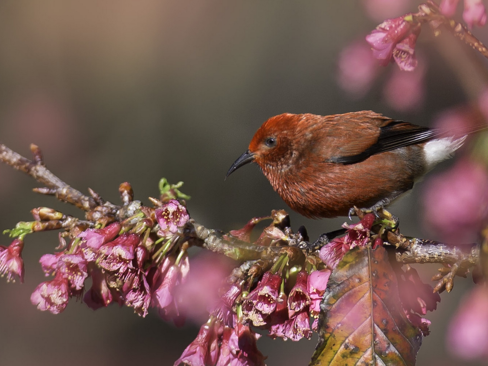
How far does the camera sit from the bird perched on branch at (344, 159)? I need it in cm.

35.0 centimetres

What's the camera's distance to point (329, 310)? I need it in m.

0.201 metres

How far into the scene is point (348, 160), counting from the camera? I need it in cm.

35.0 centimetres

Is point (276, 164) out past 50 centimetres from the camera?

no

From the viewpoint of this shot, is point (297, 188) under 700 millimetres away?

yes

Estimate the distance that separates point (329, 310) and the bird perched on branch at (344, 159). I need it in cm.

15.8 centimetres

